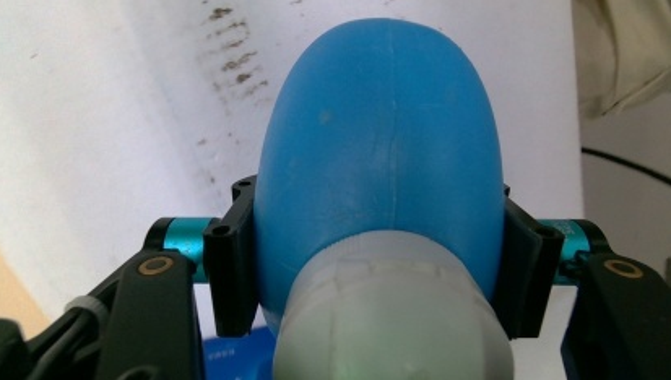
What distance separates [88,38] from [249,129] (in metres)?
0.129

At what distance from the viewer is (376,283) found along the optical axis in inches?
2.29

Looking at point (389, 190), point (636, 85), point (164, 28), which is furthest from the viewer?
point (636, 85)

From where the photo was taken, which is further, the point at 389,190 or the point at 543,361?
the point at 543,361

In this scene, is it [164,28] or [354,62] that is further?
[164,28]

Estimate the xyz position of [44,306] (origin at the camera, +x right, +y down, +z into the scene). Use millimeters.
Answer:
(-275, 110, 330)

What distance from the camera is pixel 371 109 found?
0.080 metres

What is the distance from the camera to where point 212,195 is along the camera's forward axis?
0.971 ft

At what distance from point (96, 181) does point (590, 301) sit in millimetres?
333

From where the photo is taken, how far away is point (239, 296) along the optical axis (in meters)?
0.084

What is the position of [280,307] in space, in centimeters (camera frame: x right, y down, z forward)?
(-1.3, 2.8, 8.4)

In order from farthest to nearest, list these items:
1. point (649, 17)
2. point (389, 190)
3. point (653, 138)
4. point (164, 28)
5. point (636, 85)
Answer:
1. point (653, 138)
2. point (636, 85)
3. point (649, 17)
4. point (164, 28)
5. point (389, 190)

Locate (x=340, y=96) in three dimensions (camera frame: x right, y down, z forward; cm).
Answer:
(0.1, -2.2, 8.2)

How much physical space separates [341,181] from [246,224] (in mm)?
27

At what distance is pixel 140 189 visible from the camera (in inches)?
11.51

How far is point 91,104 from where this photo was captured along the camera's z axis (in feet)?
0.881

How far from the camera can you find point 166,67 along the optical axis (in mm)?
261

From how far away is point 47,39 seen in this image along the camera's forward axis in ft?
0.828

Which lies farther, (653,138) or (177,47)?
(653,138)

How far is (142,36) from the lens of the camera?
25.3 centimetres

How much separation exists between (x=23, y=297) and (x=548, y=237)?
0.430m

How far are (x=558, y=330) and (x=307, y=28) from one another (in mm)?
366

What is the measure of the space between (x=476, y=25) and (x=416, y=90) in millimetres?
216
